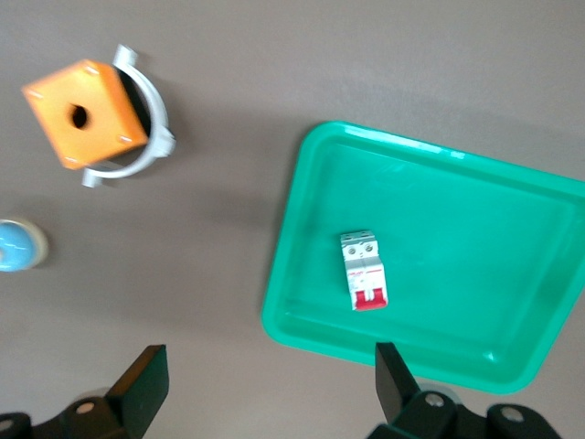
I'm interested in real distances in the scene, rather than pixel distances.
* **the spot at pixel <305, 30> distance from the spot at pixel <406, 168>:** 17.4 cm
* **the spot at pixel <213, 81> compared to the spot at pixel <52, 98>, nearer:** The spot at pixel <52, 98>
* **the spot at pixel <305, 30> camera distance:** 34.6 cm
* **depth to the spot at pixel <180, 197>:** 40.2 cm
* **the spot at pixel <406, 168> depth value:** 37.9 cm
* **front-most of the spot at pixel <431, 357>, the spot at pixel <307, 119>:** The spot at pixel <307, 119>
